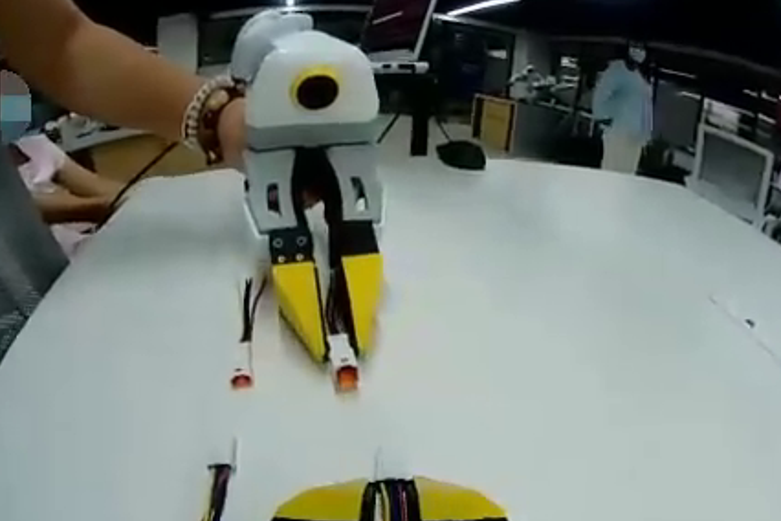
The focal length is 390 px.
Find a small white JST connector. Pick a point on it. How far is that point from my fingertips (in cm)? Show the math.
Where the fingertips would meet: at (414, 470), depth ≈ 12.8 cm
Small white JST connector: at (345, 375), depth ≈ 17.5 cm
Forward = object depth - fingertip depth = 17.5 - 12.8 = 4.7 cm
Right of the fingertips ≈ -2.8 cm
Down from the fingertips ≈ -2.7 cm
Straight-line distance = √(forward² + right² + down²) = √(4.7² + (-2.8)² + (-2.7)²) = 6.1 cm
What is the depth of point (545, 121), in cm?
403.1
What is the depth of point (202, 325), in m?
0.210
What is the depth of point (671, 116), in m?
3.435
